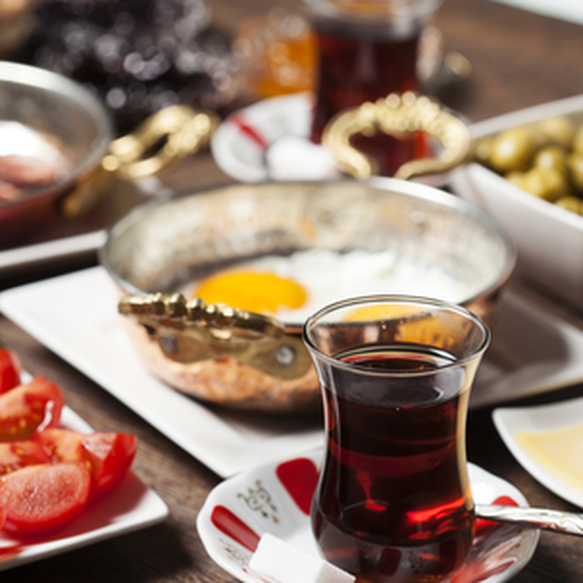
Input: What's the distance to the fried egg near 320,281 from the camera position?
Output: 58.5 centimetres
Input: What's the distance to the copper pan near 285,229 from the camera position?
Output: 61.6 centimetres
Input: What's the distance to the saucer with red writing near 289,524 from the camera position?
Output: 46.9 centimetres
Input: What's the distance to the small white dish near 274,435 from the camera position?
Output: 52.3 centimetres
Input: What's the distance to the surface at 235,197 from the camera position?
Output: 60.8 centimetres
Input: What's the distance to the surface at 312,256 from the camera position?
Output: 60.4 centimetres
